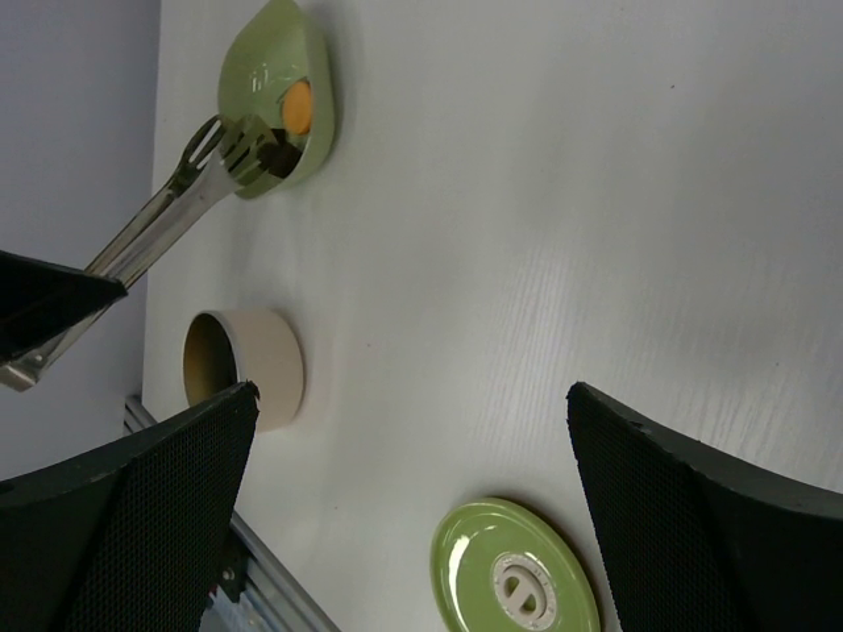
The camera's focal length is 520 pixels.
(1) I'd like the distance from the camera to the pale green dish at column 279, row 49. In metres, please. No need to be exact.
Solution: 0.44 metres
(2) left or right to line up w/ the green lid?
Solution: right
(3) Give me the side offset to the pale green dish at column 279, row 49, measured from the fingertips. In metres, please. No need to be exact.
Solution: left by 0.12 metres
